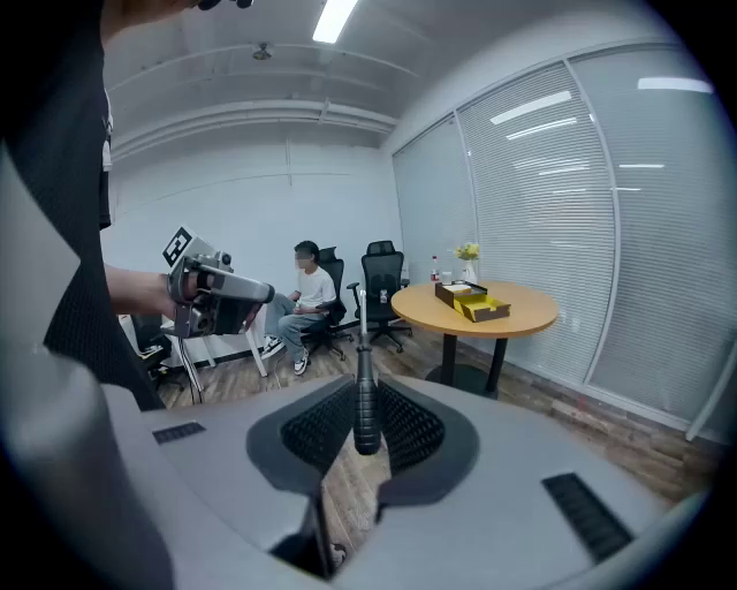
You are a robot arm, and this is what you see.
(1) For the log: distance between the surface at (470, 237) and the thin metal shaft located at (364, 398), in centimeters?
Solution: about 173.4 centimeters
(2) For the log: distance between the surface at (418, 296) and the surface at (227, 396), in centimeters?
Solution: about 183.8 centimeters
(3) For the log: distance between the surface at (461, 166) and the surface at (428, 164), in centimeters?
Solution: about 44.6 centimeters
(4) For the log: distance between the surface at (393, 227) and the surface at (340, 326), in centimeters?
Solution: about 155.3 centimeters
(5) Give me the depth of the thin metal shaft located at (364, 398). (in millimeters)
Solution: about 100 millimeters
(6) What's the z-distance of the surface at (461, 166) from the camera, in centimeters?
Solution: about 131.3 centimeters
